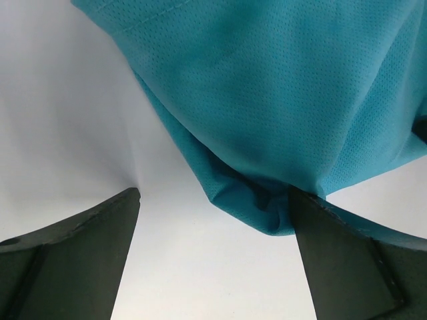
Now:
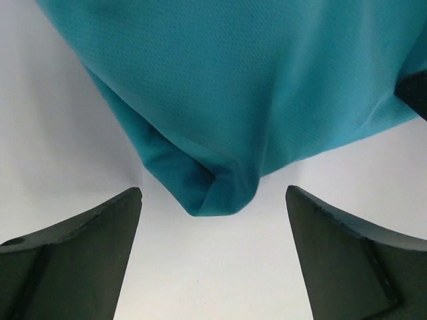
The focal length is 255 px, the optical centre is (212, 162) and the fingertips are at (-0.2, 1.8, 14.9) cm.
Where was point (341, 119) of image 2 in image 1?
[381, 154]
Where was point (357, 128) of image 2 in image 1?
[390, 162]
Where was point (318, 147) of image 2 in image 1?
[361, 177]
